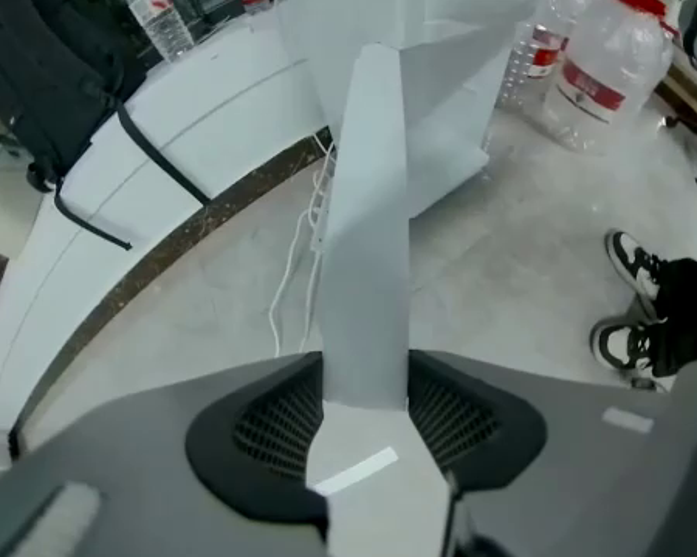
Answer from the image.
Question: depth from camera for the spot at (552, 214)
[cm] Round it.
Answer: around 45cm

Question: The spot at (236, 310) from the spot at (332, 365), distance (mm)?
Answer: around 525mm

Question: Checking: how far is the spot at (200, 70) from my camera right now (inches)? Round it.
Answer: around 11in

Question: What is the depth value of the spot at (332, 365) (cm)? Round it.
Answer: around 11cm

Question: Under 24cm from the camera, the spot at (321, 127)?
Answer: no

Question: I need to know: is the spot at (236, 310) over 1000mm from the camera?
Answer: no

